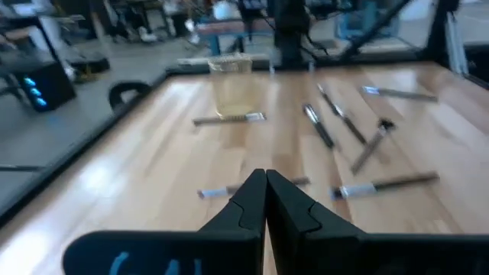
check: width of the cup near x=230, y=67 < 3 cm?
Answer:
No
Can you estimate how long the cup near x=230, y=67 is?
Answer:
About 116 mm
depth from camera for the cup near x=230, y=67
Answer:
About 468 mm
